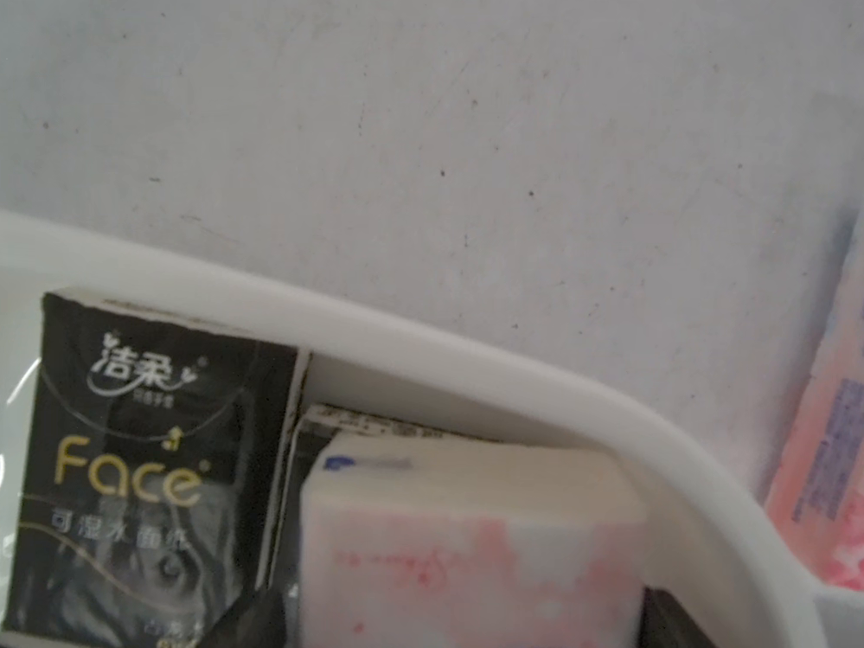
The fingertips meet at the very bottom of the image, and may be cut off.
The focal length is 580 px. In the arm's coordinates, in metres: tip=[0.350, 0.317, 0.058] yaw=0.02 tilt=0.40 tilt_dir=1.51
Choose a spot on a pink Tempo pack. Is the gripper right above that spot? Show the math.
Pink Tempo pack: at (464, 528)
Spot straight below the gripper: (463, 623)
Error right in the image ≈ -0.001 m
Error up in the image ≈ 0.023 m
Image right, in the arm's axes = (cos(yaw), sin(yaw)) = (cos(0.02), sin(0.02)) = (1.000, 0.020)
Image up, in the arm's axes = (-sin(yaw), cos(yaw)) = (-0.020, 1.000)
Move = error right × image right + error up × image up = -0.001 × (1.000, 0.020) + 0.023 × (-0.020, 1.000) = (-0.001, 0.023) m
Goal = tip + move = (0.350, 0.317) + (-0.001, 0.023) = (0.349, 0.340) m
Length of the move = √((-0.001)² + 0.023²) = 0.023 m
Lined up (within 0.02 m)? 0.023 ≥ 0.02, so no
